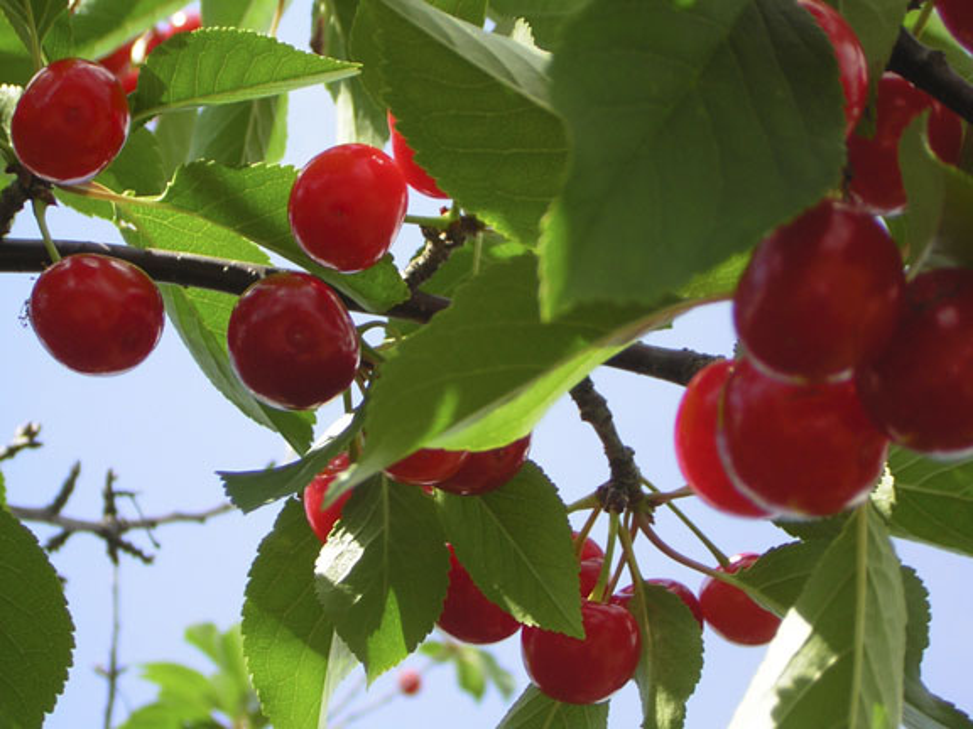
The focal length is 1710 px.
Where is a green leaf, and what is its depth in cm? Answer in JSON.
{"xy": [225, 71], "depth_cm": 31.1}
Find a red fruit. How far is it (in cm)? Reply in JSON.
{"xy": [820, 294], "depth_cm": 18.7}
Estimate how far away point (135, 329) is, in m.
0.293
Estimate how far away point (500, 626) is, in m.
0.318
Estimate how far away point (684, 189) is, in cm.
18.8
